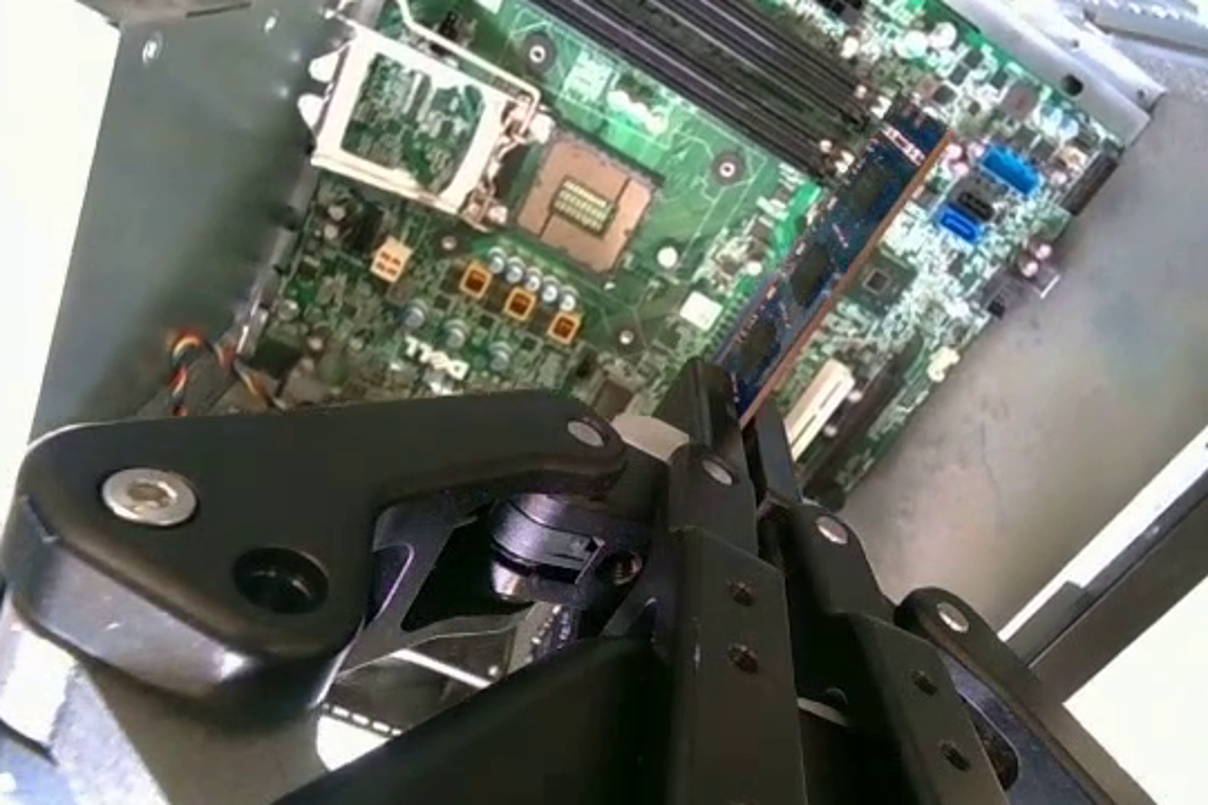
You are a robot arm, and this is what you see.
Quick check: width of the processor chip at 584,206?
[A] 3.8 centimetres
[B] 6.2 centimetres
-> [A] 3.8 centimetres
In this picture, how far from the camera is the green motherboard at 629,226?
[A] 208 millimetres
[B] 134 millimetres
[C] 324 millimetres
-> [C] 324 millimetres
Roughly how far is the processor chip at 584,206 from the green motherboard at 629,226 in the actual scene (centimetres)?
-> 1.8 centimetres
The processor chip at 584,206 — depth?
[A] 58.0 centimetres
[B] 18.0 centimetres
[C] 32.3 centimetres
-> [C] 32.3 centimetres
